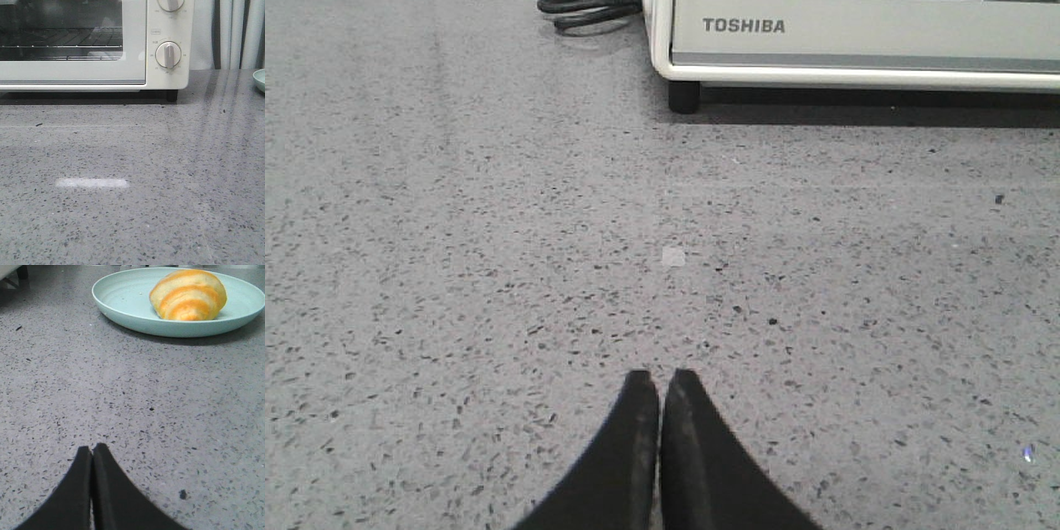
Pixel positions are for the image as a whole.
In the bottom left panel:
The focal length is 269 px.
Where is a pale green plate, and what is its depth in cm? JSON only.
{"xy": [130, 295], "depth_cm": 38.8}
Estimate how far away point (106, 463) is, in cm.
9.5
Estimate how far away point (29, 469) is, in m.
0.162
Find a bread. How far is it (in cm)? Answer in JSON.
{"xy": [188, 293], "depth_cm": 28.5}
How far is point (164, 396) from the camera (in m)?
0.216
